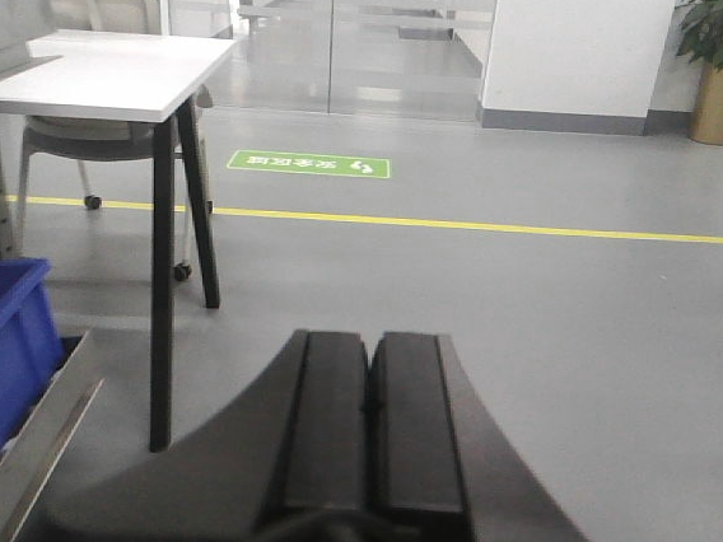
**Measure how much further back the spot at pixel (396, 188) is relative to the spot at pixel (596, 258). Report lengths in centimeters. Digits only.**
53

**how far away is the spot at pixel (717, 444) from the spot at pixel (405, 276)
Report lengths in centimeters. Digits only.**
96

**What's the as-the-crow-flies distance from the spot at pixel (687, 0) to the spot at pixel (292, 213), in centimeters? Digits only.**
276

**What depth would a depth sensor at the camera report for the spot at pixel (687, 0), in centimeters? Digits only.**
359

